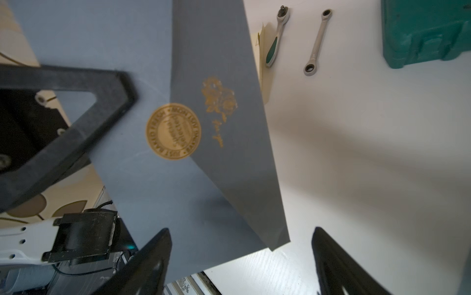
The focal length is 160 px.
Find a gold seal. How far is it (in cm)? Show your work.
Position in the image: (174, 126)
Edges: (161, 156), (186, 106)
Size in pixels = sqrt((186 - 161)^2 + (156 - 106)^2) = 56 px
Real size ≈ 3.2 cm
Depth = focal length * real size / size in pixels = 160 * 3.2 / 56 = 9.1 cm
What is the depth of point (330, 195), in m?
0.230
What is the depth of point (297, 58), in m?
0.333
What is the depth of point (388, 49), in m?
0.222
